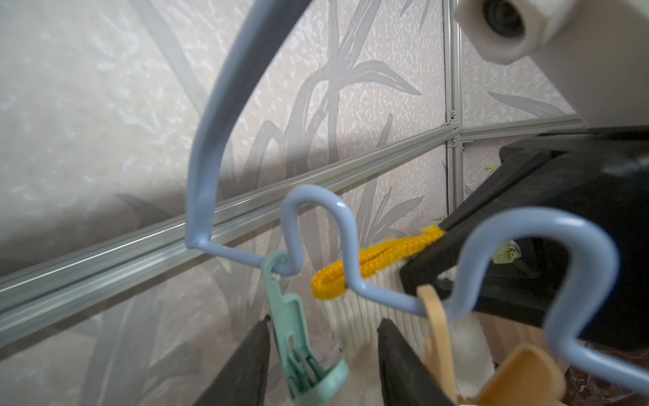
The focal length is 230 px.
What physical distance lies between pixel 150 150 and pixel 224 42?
0.406 ft

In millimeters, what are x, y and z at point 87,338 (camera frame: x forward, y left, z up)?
(173, 180, -97)

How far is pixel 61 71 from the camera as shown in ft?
0.513

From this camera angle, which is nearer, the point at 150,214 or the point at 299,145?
the point at 150,214

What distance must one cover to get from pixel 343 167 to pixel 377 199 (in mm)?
163

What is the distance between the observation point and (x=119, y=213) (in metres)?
0.182

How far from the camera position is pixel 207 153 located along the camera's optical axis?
0.248ft

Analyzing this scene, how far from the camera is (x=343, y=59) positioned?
343mm

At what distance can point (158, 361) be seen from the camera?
20.8 cm

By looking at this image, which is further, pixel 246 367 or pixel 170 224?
pixel 170 224

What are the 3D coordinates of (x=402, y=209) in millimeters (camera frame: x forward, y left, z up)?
(511, -178, -15)

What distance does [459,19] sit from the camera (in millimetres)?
95

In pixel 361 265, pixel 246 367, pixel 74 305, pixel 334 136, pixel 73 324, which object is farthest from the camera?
pixel 334 136

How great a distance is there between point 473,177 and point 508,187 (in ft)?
2.051

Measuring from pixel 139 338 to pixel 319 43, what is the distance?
36.6 cm

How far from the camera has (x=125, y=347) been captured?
0.190 meters

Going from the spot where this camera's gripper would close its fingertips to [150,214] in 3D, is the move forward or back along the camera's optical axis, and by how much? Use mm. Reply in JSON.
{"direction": "forward", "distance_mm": 101}

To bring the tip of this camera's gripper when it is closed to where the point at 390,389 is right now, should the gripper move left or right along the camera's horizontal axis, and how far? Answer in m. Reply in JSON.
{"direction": "right", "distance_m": 0.023}

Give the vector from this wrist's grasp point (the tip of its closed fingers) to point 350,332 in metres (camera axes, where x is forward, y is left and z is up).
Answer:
(0.015, -0.013, -0.008)

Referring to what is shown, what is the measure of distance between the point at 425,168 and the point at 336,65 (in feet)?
1.146

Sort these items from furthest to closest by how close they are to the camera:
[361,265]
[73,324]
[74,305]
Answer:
[73,324] → [74,305] → [361,265]

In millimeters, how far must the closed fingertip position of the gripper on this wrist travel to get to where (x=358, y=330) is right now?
24

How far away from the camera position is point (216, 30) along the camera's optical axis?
22.1 cm

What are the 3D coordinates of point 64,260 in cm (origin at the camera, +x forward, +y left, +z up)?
(14.2, 16.2, -3.4)

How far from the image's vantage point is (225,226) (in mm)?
203

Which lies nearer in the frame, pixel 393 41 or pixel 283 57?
pixel 283 57

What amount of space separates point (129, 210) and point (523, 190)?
25.6 cm
